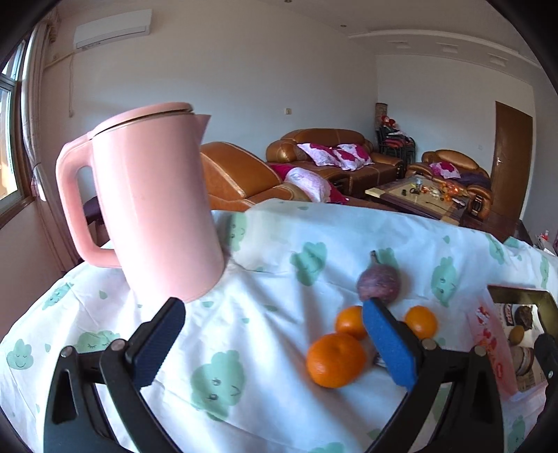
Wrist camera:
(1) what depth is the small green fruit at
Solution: Not in the image.
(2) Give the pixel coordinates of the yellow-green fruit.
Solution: No yellow-green fruit in view.
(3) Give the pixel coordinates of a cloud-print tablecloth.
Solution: (265, 258)
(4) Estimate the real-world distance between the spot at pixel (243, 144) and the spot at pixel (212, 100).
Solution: 25.4 inches.
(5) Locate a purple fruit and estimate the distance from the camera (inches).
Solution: (378, 282), 7.5 inches
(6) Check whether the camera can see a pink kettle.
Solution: Yep.
